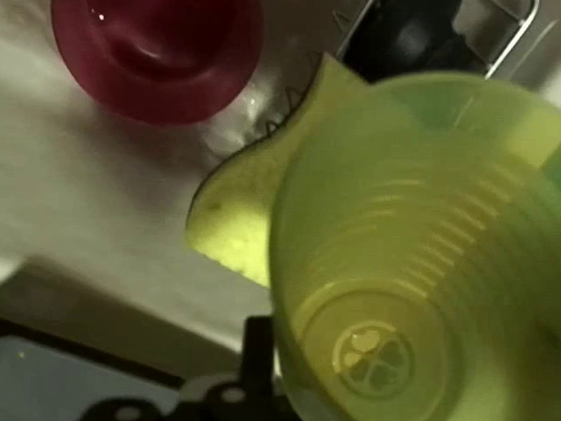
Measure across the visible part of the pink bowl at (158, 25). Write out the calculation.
Physical span ≈ 12.0 cm
Edges: (58, 45), (260, 45)
Apparent span = 260 - 58 = 202 px
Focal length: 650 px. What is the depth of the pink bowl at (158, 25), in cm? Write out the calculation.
Distance from the camera = focal length × physical span / apparent span = 650 × 12.0 / 202 = 38.6 cm
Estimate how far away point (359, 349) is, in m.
0.189
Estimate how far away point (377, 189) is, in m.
0.167
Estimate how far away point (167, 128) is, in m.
0.439
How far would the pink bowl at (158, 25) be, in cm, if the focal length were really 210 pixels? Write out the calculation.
Distance from the camera = focal length × physical span / apparent span = 210 × 12.0 / 202 = 12.5 cm
